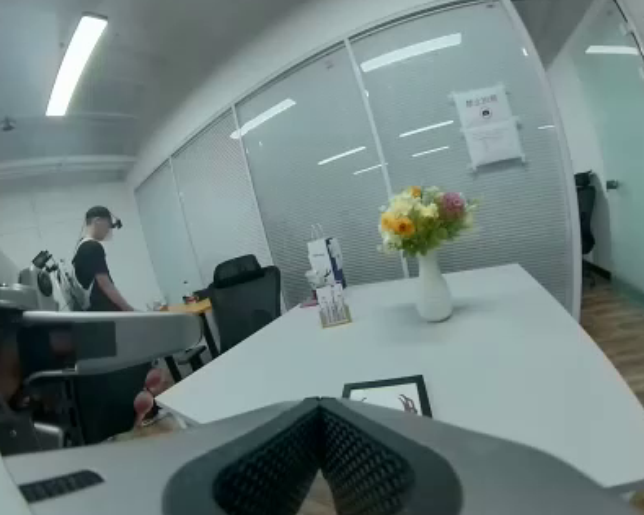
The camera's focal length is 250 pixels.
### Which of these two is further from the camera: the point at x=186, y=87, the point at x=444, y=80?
The point at x=186, y=87, I'd say.

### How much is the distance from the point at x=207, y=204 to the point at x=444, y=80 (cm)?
Around 218cm, point to point.

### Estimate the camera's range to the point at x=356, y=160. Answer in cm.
157cm, roughly.

